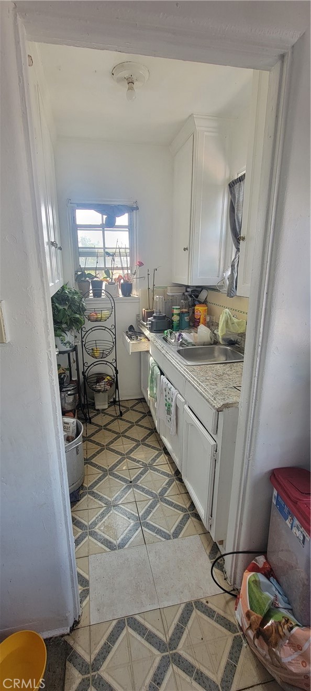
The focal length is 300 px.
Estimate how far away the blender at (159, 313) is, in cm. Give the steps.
Edges: (161, 295), (158, 333)
Real size ~ 32.2 cm
Apparent size = sqrt((161 - 158)**2 + (333 - 295)**2) = 38 px
Depth = focal length * real size / apparent size = 300 * 32.2 / 38 = 254.2 cm
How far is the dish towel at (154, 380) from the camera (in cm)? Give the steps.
Edges: (152, 357), (150, 401)
Real size ~ 35.0 cm
Apparent size = sqrt((152 - 150)**2 + (401 - 357)**2) = 44 px
Depth = focal length * real size / apparent size = 300 * 35.0 / 44 = 238.6 cm
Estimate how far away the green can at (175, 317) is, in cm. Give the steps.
Edges: (176, 306), (175, 331)
Real size ~ 22.2 cm
Apparent size = sqrt((176 - 175)**2 + (331 - 306)**2) = 25 px
Depth = focal length * real size / apparent size = 300 * 22.2 / 25 = 266.4 cm
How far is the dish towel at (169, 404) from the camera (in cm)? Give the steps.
Edges: (162, 375), (174, 434)
Real size ~ 40.2 cm
Apparent size = sqrt((174 - 162)**2 + (434 - 375)**2) = 60 px
Depth = focal length * real size / apparent size = 300 * 40.2 / 60 = 201.0 cm
